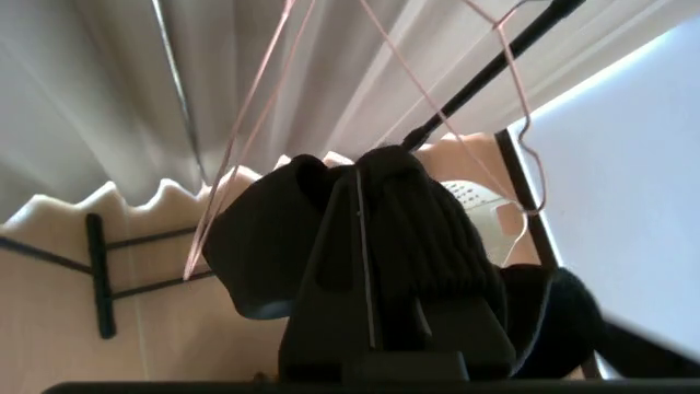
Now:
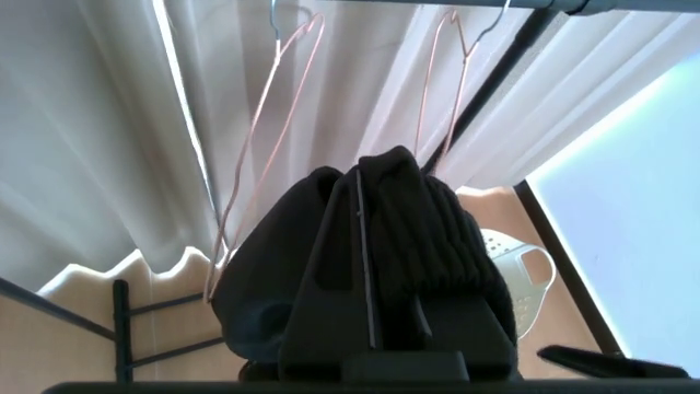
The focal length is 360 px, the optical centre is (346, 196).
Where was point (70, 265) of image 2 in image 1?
[36, 196]
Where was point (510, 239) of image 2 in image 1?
[487, 191]
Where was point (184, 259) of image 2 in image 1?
[160, 191]
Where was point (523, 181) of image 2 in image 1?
[505, 129]
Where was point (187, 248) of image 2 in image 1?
[163, 180]
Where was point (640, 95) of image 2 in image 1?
[637, 55]
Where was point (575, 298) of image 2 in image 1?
[537, 246]
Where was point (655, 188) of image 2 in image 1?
[631, 151]
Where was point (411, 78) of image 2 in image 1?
[416, 21]
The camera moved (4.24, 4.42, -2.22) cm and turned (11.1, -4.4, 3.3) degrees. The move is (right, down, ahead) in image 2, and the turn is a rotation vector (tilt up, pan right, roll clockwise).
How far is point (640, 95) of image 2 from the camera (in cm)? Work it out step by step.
Same point in image 1: (637, 55)
Lens distortion: small
Without the rotation = (637, 55) rotated by (-11.1, 4.4, -3.3) degrees = (659, 107)
Parallax in x = 659 − 640 = 19 px
Pixels from centre = 659 − 346 = 313 px
Depth = (focal length × move right − pixels from centre × move ahead) ÷ parallax = (360 × 4.24 − 313 × (-2.22)) ÷ 19 = (1526.4 − (-694.86)) ÷ 19 = 2221.26 ÷ 19 = 116.9 cm
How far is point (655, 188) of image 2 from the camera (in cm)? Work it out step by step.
Same point in image 1: (631, 151)
Lens distortion: small
Without the rotation = (631, 151) rotated by (-11.1, 4.4, -3.3) degrees = (674, 202)
Parallax in x = 674 − 655 = 19 px
Pixels from centre = 674 − 346 = 328 px
Depth = (focal length × move right − pixels from centre × move ahead) ÷ parallax = (360 × 4.24 − 328 × (-2.22)) ÷ 19 = (1526.4 − (-728.16)) ÷ 19 = 2254.56 ÷ 19 = 118.7 cm
